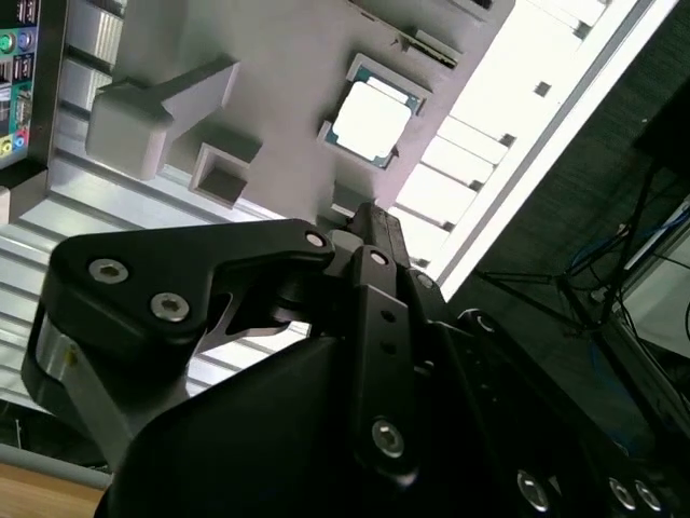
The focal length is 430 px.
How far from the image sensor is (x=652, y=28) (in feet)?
0.882

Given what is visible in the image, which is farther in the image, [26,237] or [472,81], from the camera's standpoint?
[26,237]

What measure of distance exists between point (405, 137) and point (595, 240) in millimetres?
1215

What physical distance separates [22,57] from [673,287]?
1483mm

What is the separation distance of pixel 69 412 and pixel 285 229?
6.3cm

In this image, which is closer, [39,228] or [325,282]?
[325,282]

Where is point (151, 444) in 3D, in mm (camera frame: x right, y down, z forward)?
(-25, 24, 55)

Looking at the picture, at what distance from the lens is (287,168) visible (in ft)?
1.052

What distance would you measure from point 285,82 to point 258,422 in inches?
10.48

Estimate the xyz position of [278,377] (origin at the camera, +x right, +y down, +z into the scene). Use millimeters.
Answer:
(-11, 21, 75)

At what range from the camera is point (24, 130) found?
0.294 metres

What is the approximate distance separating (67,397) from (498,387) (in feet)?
0.281

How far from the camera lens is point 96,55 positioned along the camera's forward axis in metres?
0.290

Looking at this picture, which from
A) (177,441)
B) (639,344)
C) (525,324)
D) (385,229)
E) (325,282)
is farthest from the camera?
(525,324)

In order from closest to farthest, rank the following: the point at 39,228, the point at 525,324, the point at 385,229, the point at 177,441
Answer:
the point at 177,441
the point at 385,229
the point at 39,228
the point at 525,324

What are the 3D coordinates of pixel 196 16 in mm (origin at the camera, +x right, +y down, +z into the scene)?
(-94, -152, 270)

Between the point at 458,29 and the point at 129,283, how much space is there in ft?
0.871

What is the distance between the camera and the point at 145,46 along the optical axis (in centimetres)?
28.0

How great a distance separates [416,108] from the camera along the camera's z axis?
0.928 feet

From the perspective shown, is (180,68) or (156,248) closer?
(156,248)

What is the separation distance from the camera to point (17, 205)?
0.299 metres

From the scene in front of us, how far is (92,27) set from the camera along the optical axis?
0.921 feet

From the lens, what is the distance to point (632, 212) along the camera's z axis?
4.025 ft
